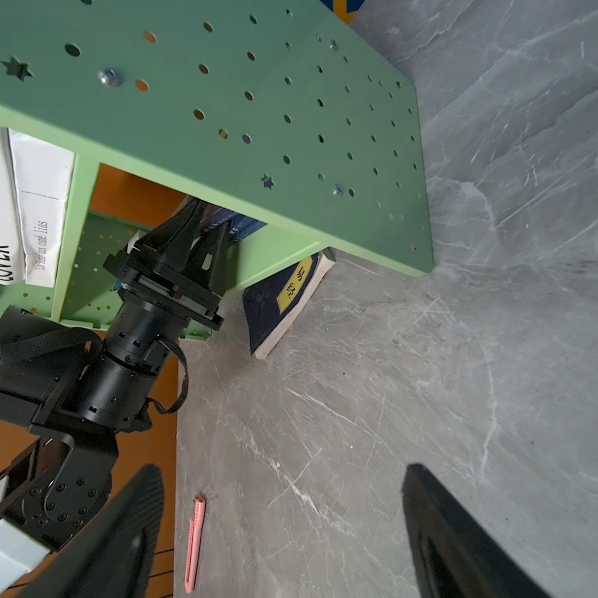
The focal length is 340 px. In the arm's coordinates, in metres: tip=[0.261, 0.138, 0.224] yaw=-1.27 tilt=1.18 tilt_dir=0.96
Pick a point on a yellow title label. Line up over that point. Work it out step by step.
Yellow title label: at (300, 275)
Where the gripper would land: (566, 446)
Gap right in the picture: about -0.239 m
Gap up in the picture: about 0.187 m
Picture right, in the arm's axes = (cos(yaw), sin(yaw)) = (cos(-1.27), sin(-1.27)) = (0.296, -0.955)
Picture up, in the arm's axes = (-sin(yaw), cos(yaw)) = (0.955, 0.296)
Move = gap right * picture right + gap up * picture up = -0.239 * (0.296, -0.955) + 0.187 * (0.955, 0.296) = (0.108, 0.284) m
Target = tip + move = (0.261, 0.138) + (0.108, 0.284) = (0.369, 0.422) m
Length of the move = sqrt(0.108^2 + 0.284^2) = 0.304 m
Lined up to begin with (within 0.02 m)? 0.304 >= 0.02, so no
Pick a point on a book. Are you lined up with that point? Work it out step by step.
Book: at (277, 297)
Where the gripper would land: (566, 446)
Gap right in the picture: about -0.296 m
Gap up in the picture: about 0.174 m
Picture right, in the arm's axes = (cos(yaw), sin(yaw)) = (cos(-1.27), sin(-1.27)) = (0.296, -0.955)
Picture up, in the arm's axes = (-sin(yaw), cos(yaw)) = (0.955, 0.296)
Move = gap right * picture right + gap up * picture up = -0.296 * (0.296, -0.955) + 0.174 * (0.955, 0.296) = (0.079, 0.334) m
Target = tip + move = (0.261, 0.138) + (0.079, 0.334) = (0.340, 0.472) m
Length of the move = sqrt(0.079^2 + 0.334^2) = 0.343 m
Lined up (within 0.02 m)? 0.343 >= 0.02, so no
